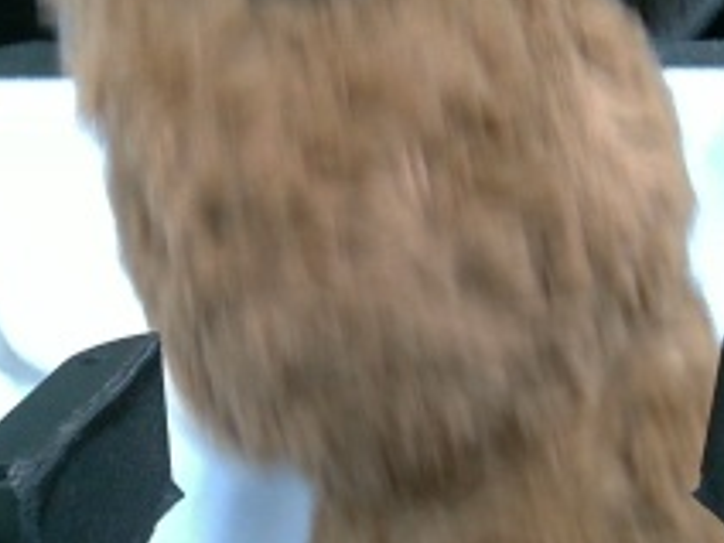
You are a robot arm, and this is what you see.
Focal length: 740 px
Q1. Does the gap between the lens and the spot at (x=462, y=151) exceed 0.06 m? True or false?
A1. True.

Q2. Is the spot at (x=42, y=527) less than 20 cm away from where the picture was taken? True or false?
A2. True.

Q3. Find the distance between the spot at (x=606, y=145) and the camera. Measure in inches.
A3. Approximately 5.7 in.

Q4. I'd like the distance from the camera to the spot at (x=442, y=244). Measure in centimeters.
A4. Approximately 14.1 cm.

